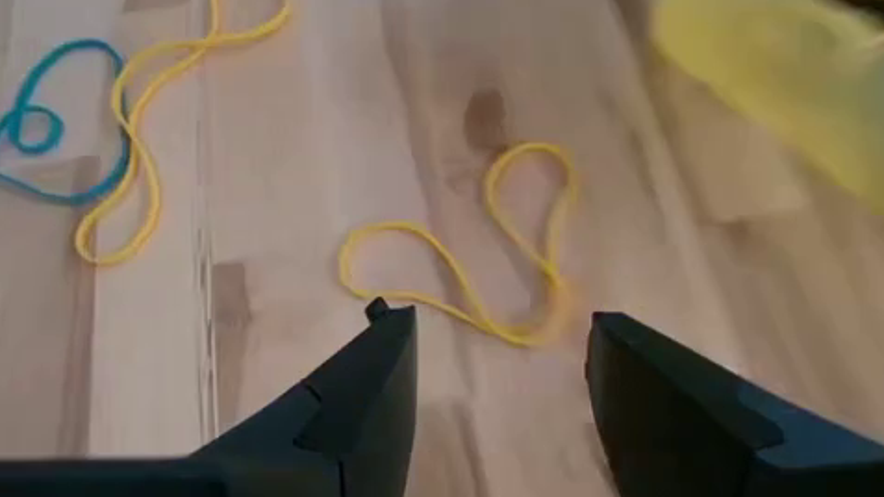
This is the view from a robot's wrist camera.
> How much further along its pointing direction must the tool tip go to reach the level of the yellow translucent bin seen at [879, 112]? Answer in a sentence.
Looking down the gripper's axis, the fingertips are behind the yellow translucent bin seen at [879, 112] by 3.6 in.
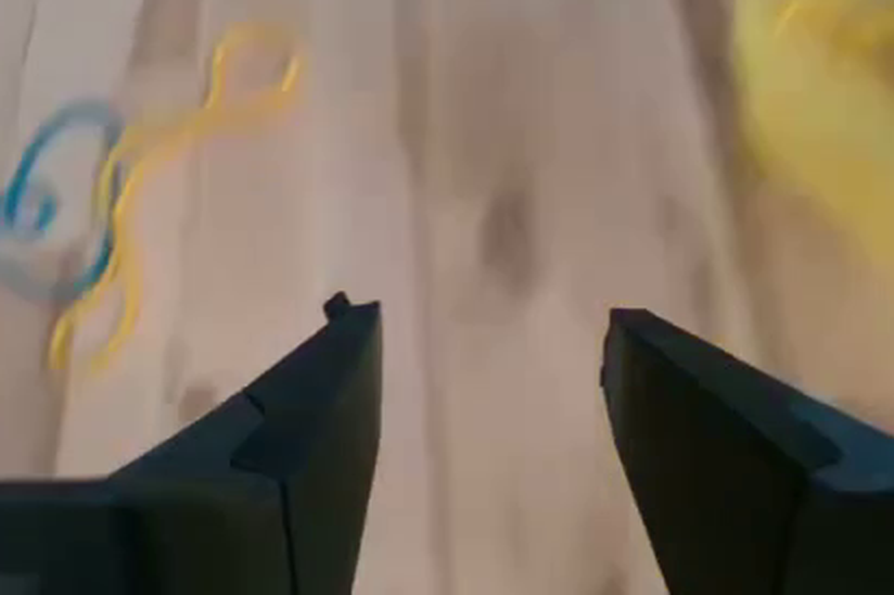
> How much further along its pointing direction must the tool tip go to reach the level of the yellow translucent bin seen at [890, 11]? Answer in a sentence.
Looking down the gripper's axis, the fingertips are behind the yellow translucent bin seen at [890, 11] by 5.3 in.
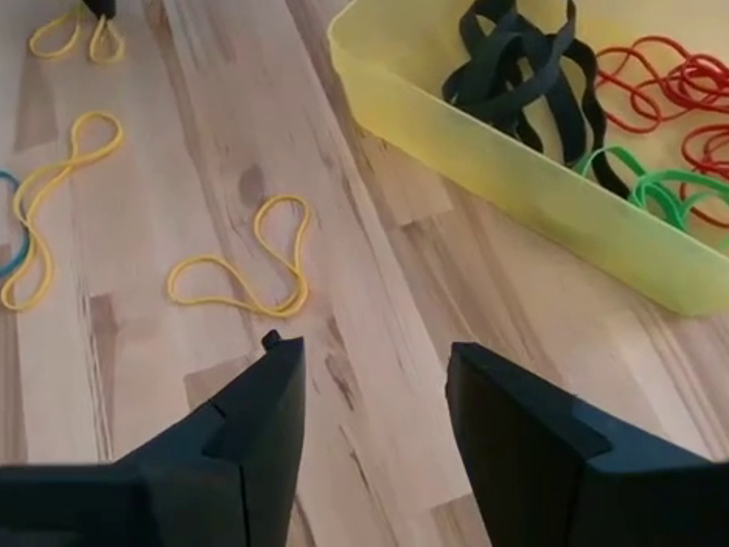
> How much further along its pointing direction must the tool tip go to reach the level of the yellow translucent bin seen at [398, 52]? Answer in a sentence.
Looking down the gripper's axis, the fingertips are behind the yellow translucent bin seen at [398, 52] by 11.2 in.
